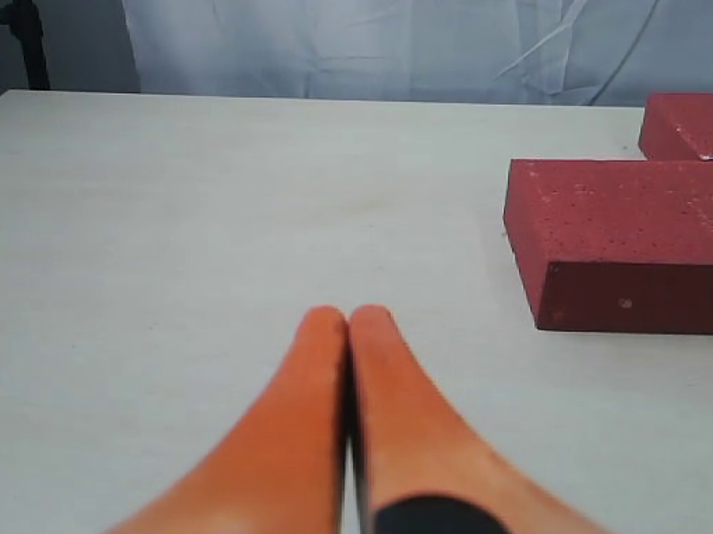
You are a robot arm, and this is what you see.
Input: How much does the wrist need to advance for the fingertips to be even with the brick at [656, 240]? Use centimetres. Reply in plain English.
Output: Measured along the approach axis, the fingertips are short of the brick at [656, 240] by 25.3 centimetres.
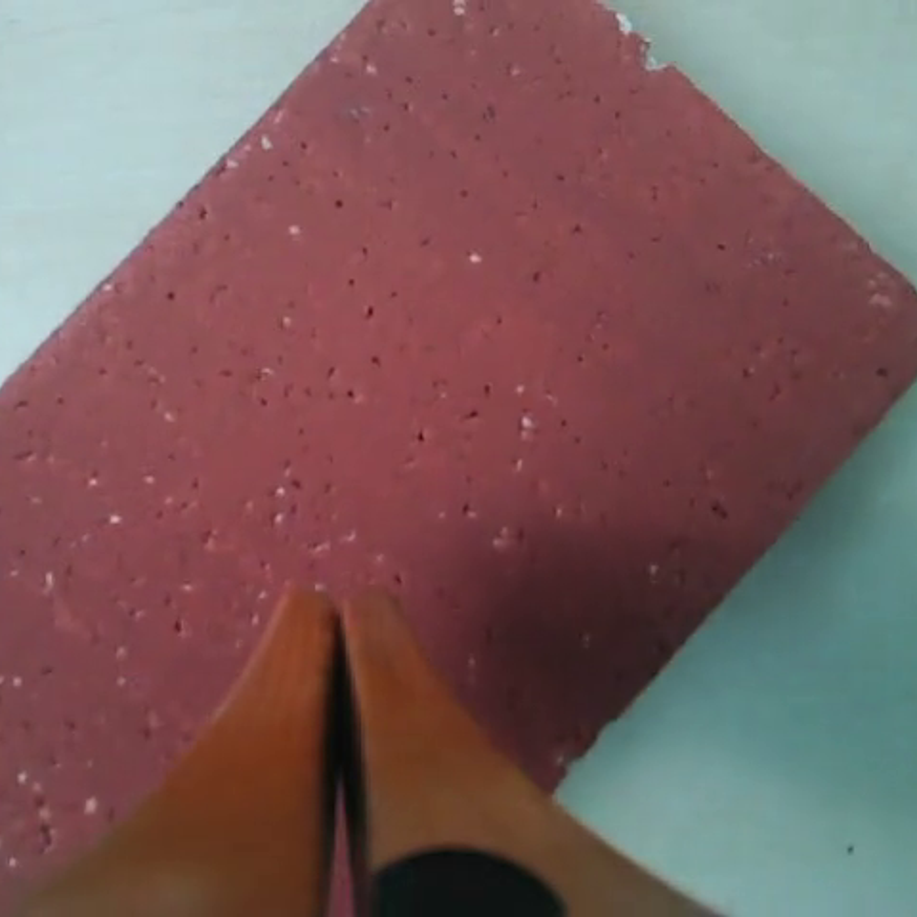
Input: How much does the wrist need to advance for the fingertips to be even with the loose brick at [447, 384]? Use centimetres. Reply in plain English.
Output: Measured along the approach axis, the fingertips are short of the loose brick at [447, 384] by 6.8 centimetres.
